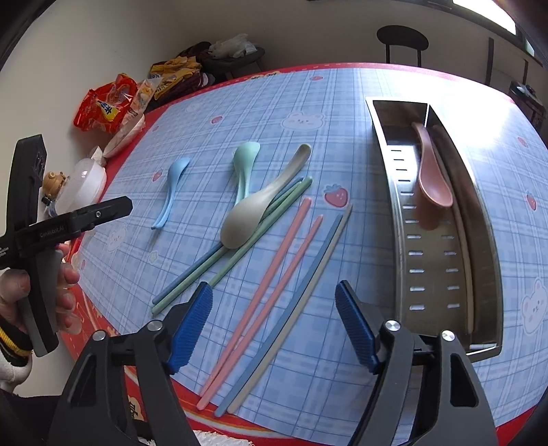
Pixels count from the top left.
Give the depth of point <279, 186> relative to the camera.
22.7 cm.

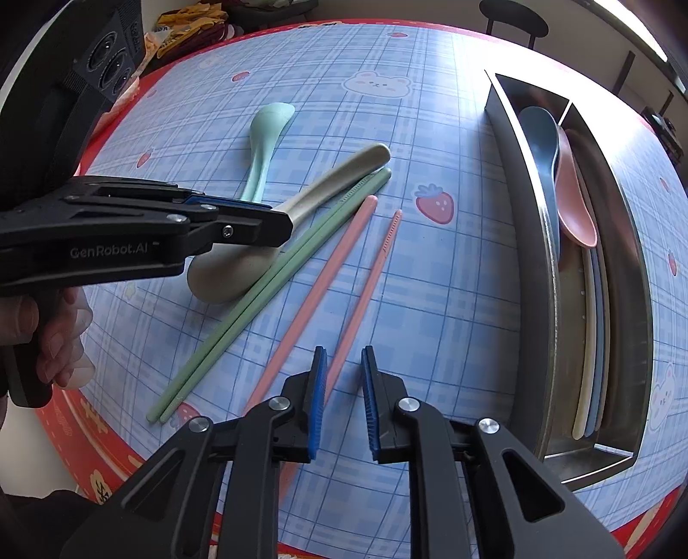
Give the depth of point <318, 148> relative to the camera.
17.8 cm.

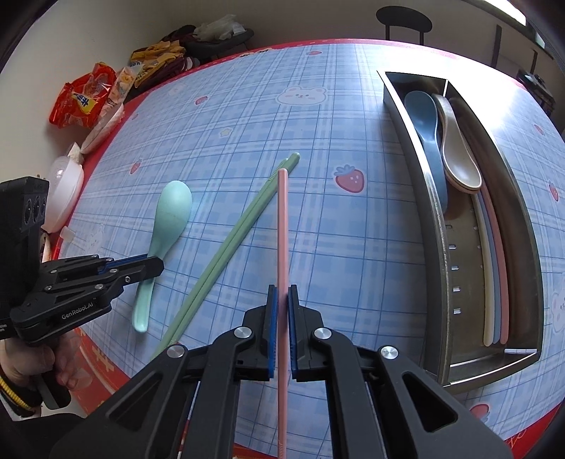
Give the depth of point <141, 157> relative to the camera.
29.2 cm.

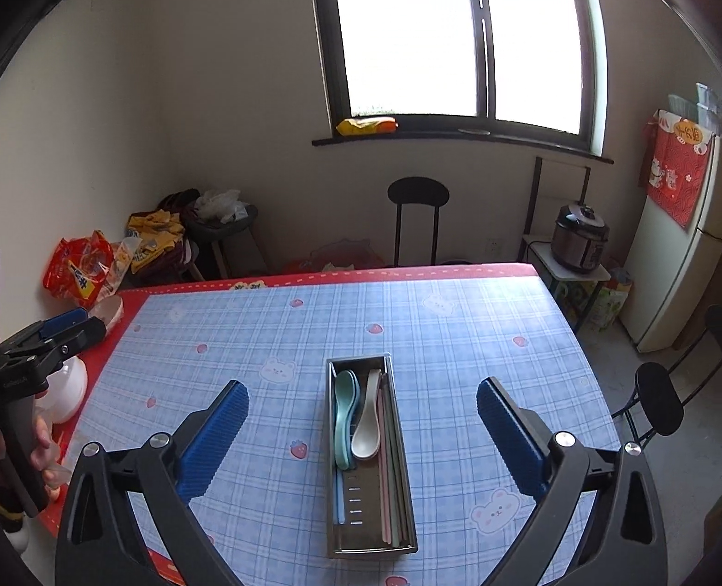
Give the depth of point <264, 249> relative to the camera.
137.8 cm.

